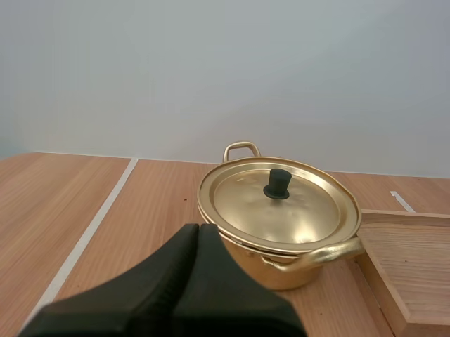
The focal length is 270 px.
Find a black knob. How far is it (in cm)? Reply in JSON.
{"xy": [280, 177], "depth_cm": 27.5}
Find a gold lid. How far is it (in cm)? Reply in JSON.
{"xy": [319, 215], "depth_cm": 26.8}
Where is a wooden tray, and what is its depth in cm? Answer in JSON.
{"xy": [405, 261], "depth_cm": 30.9}
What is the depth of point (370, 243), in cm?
33.1
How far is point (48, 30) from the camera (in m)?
0.393
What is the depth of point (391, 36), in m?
0.398
